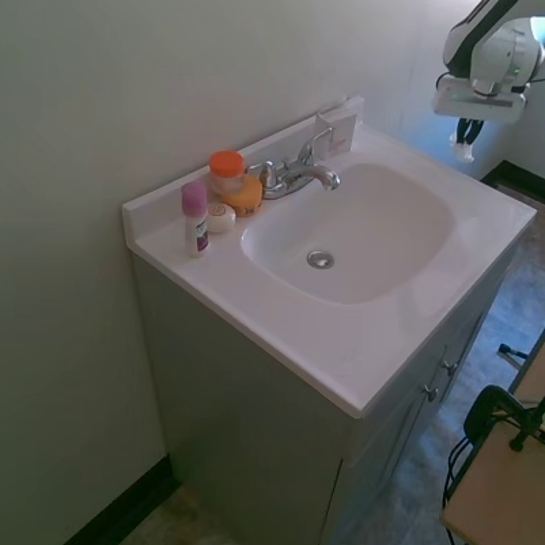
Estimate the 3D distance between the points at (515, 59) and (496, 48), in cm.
4.1
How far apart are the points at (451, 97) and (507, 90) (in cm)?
11.3
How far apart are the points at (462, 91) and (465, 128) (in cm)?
9.7
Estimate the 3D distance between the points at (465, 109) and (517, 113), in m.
0.116
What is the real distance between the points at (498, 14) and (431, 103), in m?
0.322
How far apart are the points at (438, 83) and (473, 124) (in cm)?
13.2
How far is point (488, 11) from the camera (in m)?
0.864
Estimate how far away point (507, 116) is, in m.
1.172
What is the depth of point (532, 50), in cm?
95.7
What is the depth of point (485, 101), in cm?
114.6
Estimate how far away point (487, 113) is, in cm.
116.4
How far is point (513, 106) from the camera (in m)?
1.156
